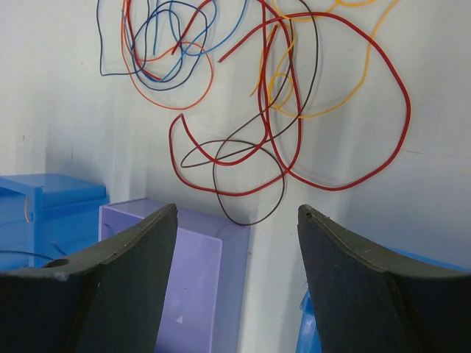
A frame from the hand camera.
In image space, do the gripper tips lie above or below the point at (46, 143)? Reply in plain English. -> In the photo, the gripper tips are below the point at (46, 143).
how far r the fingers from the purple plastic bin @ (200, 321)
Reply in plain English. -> The purple plastic bin @ (200, 321) is located 29.1 centimetres from the end effector's fingertips.
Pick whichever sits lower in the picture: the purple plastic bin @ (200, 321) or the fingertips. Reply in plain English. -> In the picture, the purple plastic bin @ (200, 321) appears lower than the fingertips.
